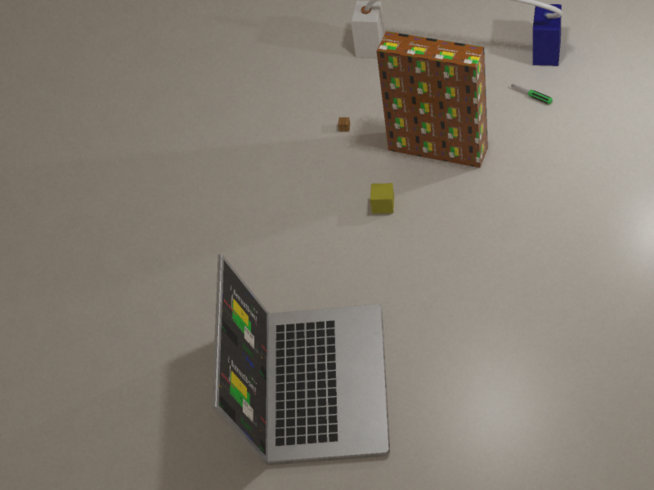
Prompt: What's the z-distance of the cube at (343, 124) from the camera? Answer in a sentence.
Response: I'd say 2.89 m.

Prompt: How much distance separates the camera from the box at (434, 98)? Answer in a sentence.
Response: It's 2.68 m away.

Prompt: Give the depth of the screwdriver at (535, 95) relative to the camera. Tell me briefly.
Response: Approximately 2.89 m.

Prompt: If you measured straight from the cube at (343, 124) to the screwdriver at (535, 95) with a ruler, what would you get? Tell me briefly.
Response: 0.41 m or so.

Prompt: Depth check: is the spot at (126, 397) in front of the spot at (463, 22) from the camera's point of view?
Response: Yes

Prompt: Give me the depth of the laptop at (299, 377). Answer in a sentence.
Response: The depth is 2.51 m.

Prompt: how far away is the spot at (453, 357) from the camera in this shot
Tell me briefly.
Response: 2.51 m, roughly.

Prompt: Figure out whether the spot at (437, 316) or the spot at (87, 14) is nearer the camera. Answer in a sentence.
Response: The nearer one is the spot at (437, 316).

